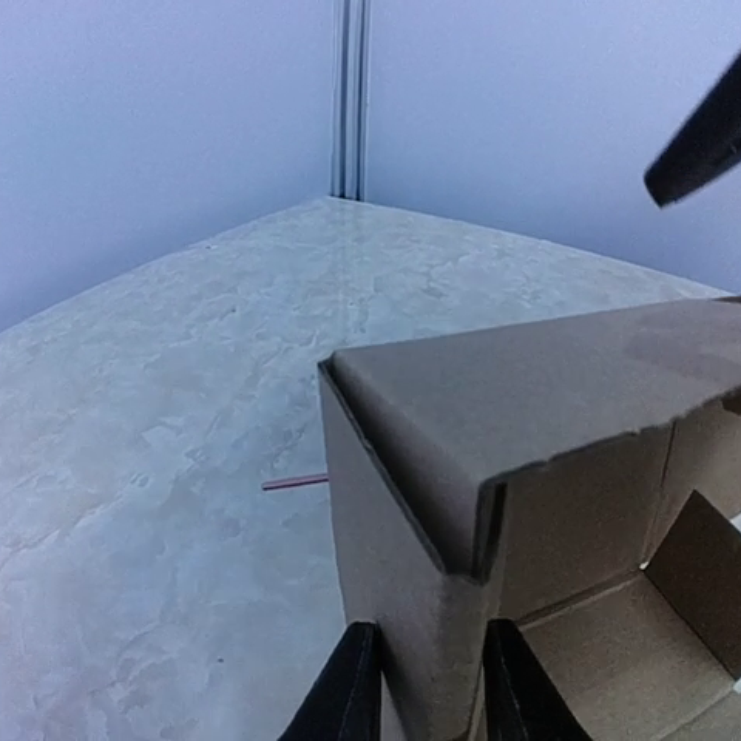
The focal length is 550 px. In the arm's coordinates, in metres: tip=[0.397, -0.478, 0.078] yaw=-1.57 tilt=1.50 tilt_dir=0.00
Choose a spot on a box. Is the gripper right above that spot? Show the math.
Box: at (519, 463)
Spot straight below the gripper: (429, 641)
Offset right in the image ≈ 0.008 m
Offset up in the image ≈ -0.009 m (measured parallel to the ground, though from here the point appears above the landing spot)
Image right, in the arm's axes = (cos(yaw), sin(yaw)) = (cos(-1.57), sin(-1.57)) = (0.001, -1.000)
Image up, in the arm's axes = (-sin(yaw), cos(yaw)) = (1.000, 0.001)
Move = offset right × image right + offset up × image up = 0.008 × (0.001, -1.000) + (-0.009) × (1.000, 0.001) = (-0.009, -0.008) m
Target = tip + move = (0.397, -0.478) + (-0.009, -0.008) = (0.388, -0.486) m
Distance to move = √((-0.009)² + (-0.008)²) = 0.012 m
Lined up (within 0.02 m)? 0.012 < 0.02, so yes
